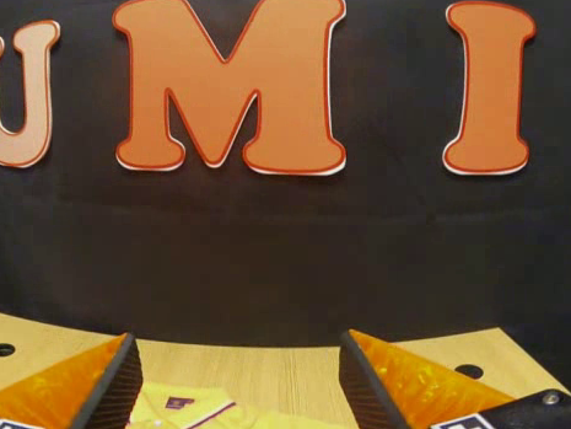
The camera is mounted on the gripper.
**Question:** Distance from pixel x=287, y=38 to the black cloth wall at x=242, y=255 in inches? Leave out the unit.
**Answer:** 15.5

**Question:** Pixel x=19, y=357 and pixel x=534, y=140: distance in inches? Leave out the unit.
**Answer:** 39.6

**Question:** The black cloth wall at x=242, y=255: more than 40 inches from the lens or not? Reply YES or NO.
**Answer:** NO

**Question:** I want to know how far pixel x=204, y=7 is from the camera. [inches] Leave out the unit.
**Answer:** 19.7

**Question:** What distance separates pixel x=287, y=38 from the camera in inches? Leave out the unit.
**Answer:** 20.3

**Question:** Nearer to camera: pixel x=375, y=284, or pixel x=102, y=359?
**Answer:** pixel x=102, y=359

